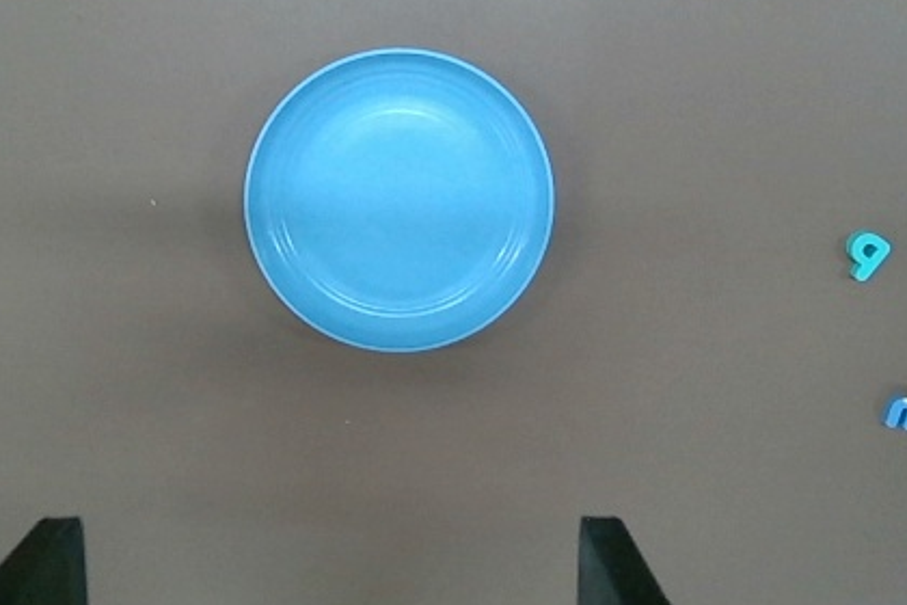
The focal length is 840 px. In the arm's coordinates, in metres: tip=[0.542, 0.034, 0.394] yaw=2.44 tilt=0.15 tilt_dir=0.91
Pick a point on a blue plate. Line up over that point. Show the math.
Blue plate: at (402, 176)
Spot straight below the gripper: (366, 170)
Error right in the picture: about 0.023 m
Error up in the picture: about -0.004 m
Picture right, in the arm's axes = (cos(yaw), sin(yaw)) = (cos(2.44), sin(2.44)) = (-0.764, 0.645)
Picture up, in the arm's axes = (-sin(yaw), cos(yaw)) = (-0.645, -0.764)
Move = error right * picture right + error up * picture up = 0.023 * (-0.764, 0.645) + (-0.004) * (-0.645, -0.764) = (-0.015, 0.018) m
Goal = tip + move = (0.542, 0.034) + (-0.015, 0.018) = (0.527, 0.052) m
Length of the move = sqrt((-0.015)^2 + 0.018^2) = 0.023 m
Already lined up (within 0.02 m)? 0.023 >= 0.02, so no
